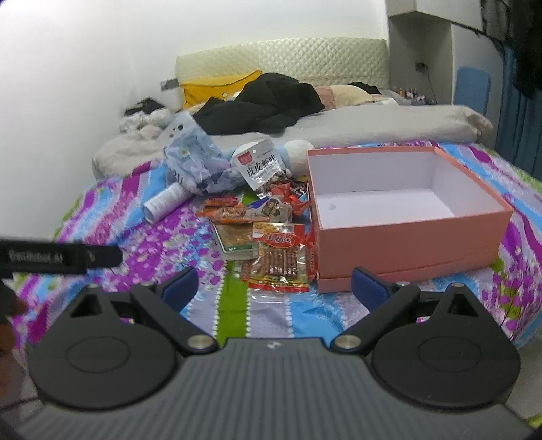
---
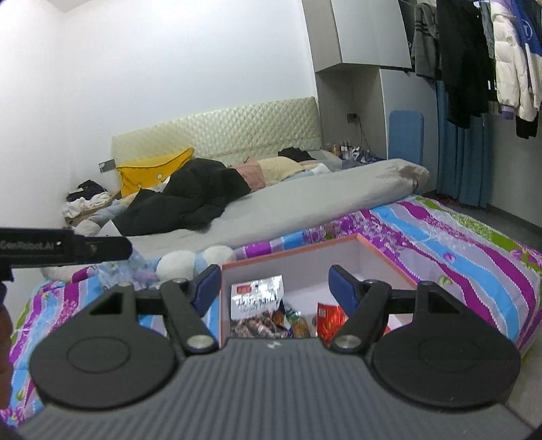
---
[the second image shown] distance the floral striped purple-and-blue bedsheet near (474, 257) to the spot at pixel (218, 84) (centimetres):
207.4
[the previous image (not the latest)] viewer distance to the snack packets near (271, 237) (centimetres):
43.8
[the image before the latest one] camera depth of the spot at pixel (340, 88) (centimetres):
126.7
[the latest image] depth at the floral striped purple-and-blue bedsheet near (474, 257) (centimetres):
52.4
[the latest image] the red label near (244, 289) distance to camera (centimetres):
53.3
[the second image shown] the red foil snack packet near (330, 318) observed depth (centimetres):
42.6
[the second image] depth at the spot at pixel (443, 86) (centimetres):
175.3
